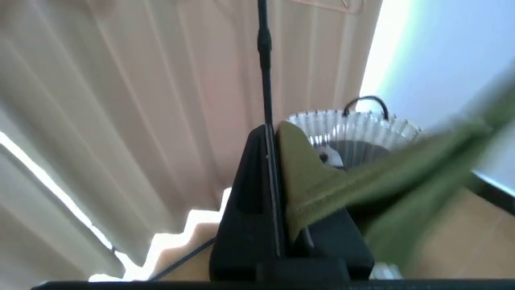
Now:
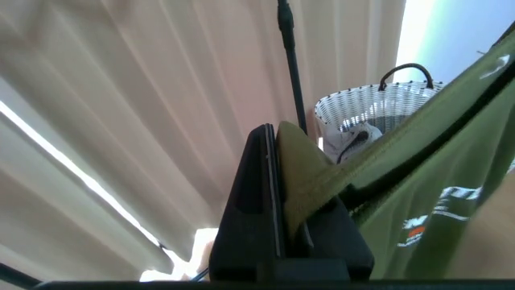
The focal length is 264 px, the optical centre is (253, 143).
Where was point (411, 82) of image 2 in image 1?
[371, 113]
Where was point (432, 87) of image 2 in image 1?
[388, 119]
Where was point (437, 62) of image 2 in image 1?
[395, 96]
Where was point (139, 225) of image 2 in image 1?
[93, 227]
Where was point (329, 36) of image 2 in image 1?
[303, 60]
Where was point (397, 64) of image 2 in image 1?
[360, 94]
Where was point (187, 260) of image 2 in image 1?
[141, 265]
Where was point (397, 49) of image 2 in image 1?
[362, 81]
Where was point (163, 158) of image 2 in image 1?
[128, 159]
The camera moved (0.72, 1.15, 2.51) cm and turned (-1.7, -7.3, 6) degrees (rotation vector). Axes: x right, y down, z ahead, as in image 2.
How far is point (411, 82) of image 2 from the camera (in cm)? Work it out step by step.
In image 1: (371, 113)
Lens distortion: small
Corrected for the turn = (371, 113) rotated by (1.7, 7.3, -6) degrees = (410, 88)
Parallax in y = 88 - 82 = 6 px, too small to triangulate
Depth by eye ≈ 82.6 cm
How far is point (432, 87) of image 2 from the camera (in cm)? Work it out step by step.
In image 1: (388, 119)
Lens distortion: small
Corrected for the turn = (388, 119) rotated by (1.7, 7.3, -6) degrees = (430, 92)
Parallax in y = 92 - 87 = 5 px, too small to triangulate
Depth by eye ≈ 81.1 cm
